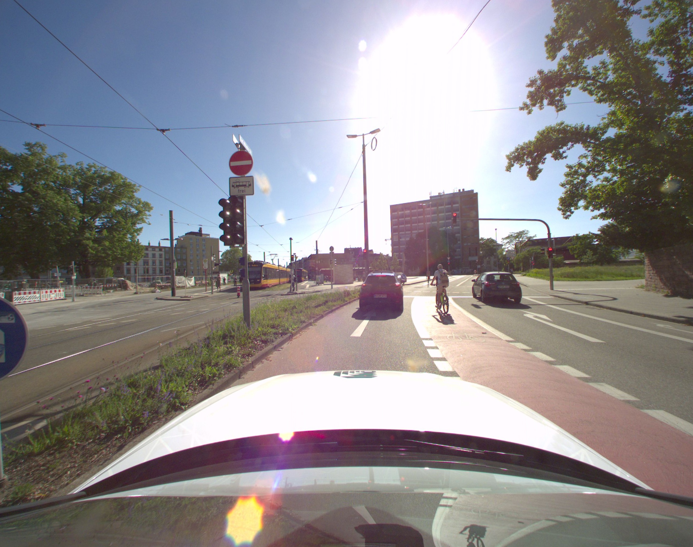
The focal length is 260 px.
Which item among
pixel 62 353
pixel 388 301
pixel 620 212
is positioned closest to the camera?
pixel 62 353

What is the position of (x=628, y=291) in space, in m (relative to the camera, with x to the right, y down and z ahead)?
(15.92, 1.12, 14.88)

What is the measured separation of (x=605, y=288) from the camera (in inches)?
703

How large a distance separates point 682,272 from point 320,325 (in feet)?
54.9

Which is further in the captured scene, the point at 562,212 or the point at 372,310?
the point at 562,212

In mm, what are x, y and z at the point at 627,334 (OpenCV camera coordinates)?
(6587, 1463, 6178)

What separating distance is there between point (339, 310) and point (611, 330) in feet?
26.7

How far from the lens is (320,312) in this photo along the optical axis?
9.05 metres

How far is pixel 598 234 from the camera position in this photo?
55.6 feet

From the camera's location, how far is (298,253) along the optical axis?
25553 mm

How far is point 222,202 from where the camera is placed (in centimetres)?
582

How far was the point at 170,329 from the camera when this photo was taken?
7890mm

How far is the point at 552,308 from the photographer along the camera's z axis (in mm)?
10406

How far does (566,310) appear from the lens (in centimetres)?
993

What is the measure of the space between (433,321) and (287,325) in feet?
14.5

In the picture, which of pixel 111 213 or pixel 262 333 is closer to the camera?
pixel 262 333

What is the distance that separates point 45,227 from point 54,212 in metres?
3.32

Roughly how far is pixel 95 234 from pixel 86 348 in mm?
46154

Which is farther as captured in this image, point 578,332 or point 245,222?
point 578,332

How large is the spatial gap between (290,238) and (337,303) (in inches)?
486

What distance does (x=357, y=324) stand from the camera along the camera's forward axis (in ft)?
25.0

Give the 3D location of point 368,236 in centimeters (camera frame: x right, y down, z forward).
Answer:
(128, -266, 1975)

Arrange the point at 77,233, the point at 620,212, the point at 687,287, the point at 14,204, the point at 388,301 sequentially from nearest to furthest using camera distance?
1. the point at 388,301
2. the point at 687,287
3. the point at 620,212
4. the point at 14,204
5. the point at 77,233
